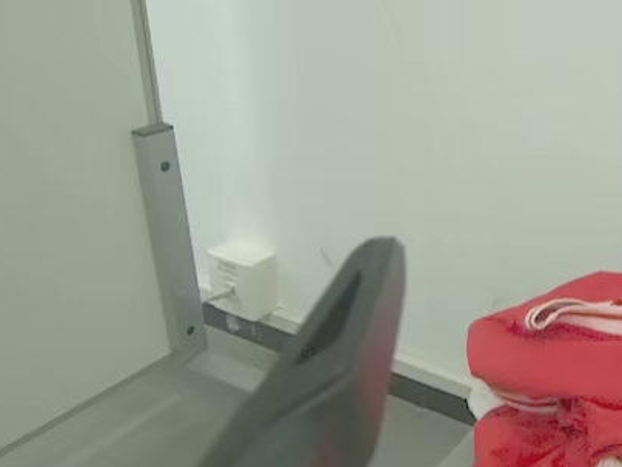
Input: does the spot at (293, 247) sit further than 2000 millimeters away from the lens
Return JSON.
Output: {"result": false}
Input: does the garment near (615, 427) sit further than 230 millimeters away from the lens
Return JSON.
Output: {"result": true}
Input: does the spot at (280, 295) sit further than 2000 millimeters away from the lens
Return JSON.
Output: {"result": false}
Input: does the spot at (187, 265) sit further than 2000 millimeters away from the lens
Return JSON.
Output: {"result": false}
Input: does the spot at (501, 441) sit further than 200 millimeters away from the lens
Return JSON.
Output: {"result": true}
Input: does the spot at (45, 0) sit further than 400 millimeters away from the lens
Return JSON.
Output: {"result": true}
